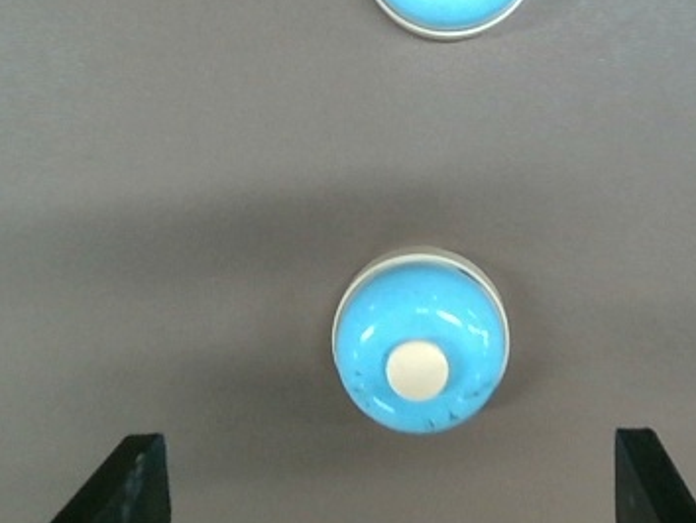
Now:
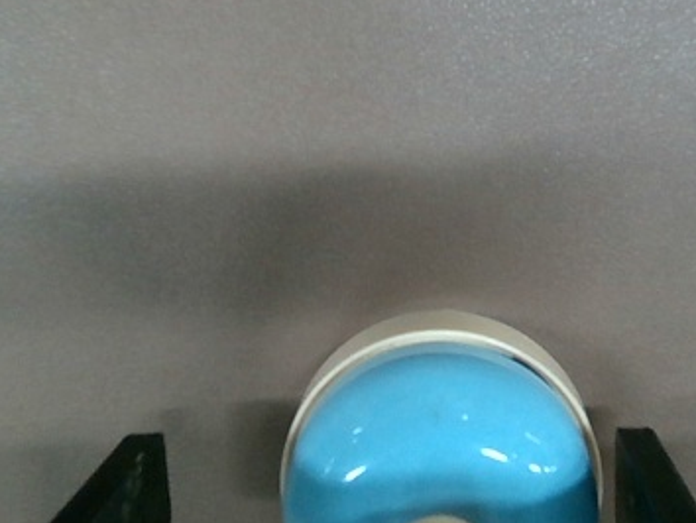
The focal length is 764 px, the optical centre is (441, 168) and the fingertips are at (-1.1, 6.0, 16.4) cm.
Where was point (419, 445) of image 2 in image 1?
[406, 311]
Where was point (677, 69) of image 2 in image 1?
[553, 111]
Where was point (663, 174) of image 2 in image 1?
[547, 170]
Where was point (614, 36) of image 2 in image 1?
[518, 92]
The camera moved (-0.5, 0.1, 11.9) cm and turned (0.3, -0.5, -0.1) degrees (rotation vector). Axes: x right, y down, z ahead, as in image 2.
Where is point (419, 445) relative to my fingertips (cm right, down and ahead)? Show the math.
In image 1: (406, 311)
Lens distortion: small
With the camera's turn undone = (406, 311) rotated by (-0.3, 0.5, 0.1) degrees = (412, 315)
Parallax in y = 315 - 445 = -130 px
Pixels from centre = 315 - 168 = 147 px
Depth = (focal length × move down - pixels from centre × move ahead) / parallax = (764 × 0.1 - 147 × 11.9) / (-130) = (76.4 - 1749.3) / (-130) = -1672.9 / (-130) = 12.9 cm
Right of the camera = (x - centre x) × depth / focal length = (419 - 441) × 12.9 / 764 = -0.4 cm
Down from the camera = (y - centre y) × depth / focal length = (445 - 168) × 12.9 / 764 = 4.7 cm
Offset = (right, down, depth) - fingertips = (-0.4, 4.7, 12.9) - (-1.1, 6.0, 16.4) = (0.7, -1.3, -3.5) cm
Between the fingers? maybe
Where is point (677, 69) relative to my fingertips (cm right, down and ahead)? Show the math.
In image 1: (553, 111)
Lens distortion: small
With the camera's turn undone = (553, 111) rotated by (-0.3, 0.5, 0.1) degrees = (560, 115)
Parallax in x = 560 - 677 = -117 px
Pixels from centre = 560 - 441 = 119 px
Depth = (focal length × move right - pixels from centre × move ahead) / parallax = (764 × (-0.5) - 119 × 11.9) / (-117) = (-382 - 1416.1) / (-117) = -1798.1 / (-117) = 15.4 cm
Right of the camera = (x - centre x) × depth / focal length = (677 - 441) × 15.4 / 764 = 4.8 cm
Down from the camera = (y - centre y) × depth / focal length = (69 - 168) × 15.4 / 764 = -2.0 cm
Offset = (right, down, depth) - fingertips = (4.8, -2.0, 15.4) - (-1.1, 6.0, 16.4) = (5.9, -8.0, -1.0) cm
Between the fingers? no
